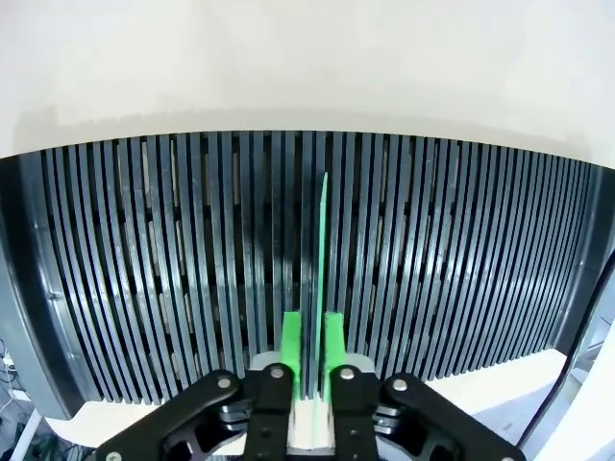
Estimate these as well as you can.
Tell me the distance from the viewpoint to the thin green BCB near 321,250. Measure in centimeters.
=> Around 16.8 centimeters
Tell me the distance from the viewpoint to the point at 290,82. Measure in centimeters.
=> Around 17.8 centimeters
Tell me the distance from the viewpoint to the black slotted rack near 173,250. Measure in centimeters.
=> Around 17.7 centimeters
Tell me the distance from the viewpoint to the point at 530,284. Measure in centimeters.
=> Around 23.1 centimeters
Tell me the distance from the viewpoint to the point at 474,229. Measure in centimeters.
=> Around 20.4 centimeters
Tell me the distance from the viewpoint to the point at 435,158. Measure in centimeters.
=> Around 18.8 centimeters
